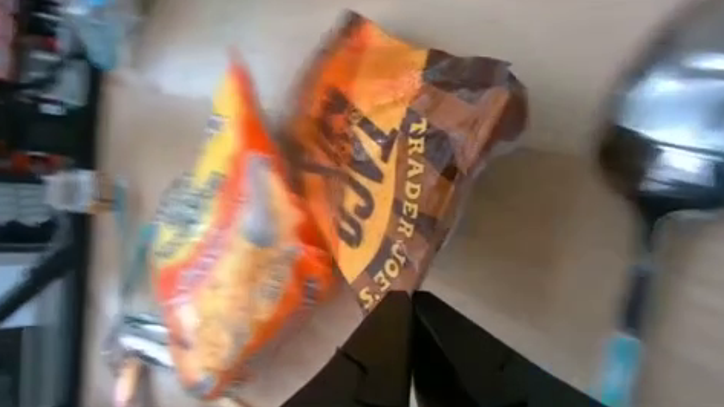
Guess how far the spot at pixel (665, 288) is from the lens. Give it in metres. 0.112 metres or so.
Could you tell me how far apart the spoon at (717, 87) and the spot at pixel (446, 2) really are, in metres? That's roughly 0.090 metres.
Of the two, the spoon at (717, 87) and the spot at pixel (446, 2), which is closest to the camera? The spoon at (717, 87), it seems.
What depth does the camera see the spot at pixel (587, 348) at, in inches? Depth: 4.9 inches.
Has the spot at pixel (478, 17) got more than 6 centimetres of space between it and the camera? yes
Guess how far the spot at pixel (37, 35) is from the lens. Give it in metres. Depth: 1.831 metres.
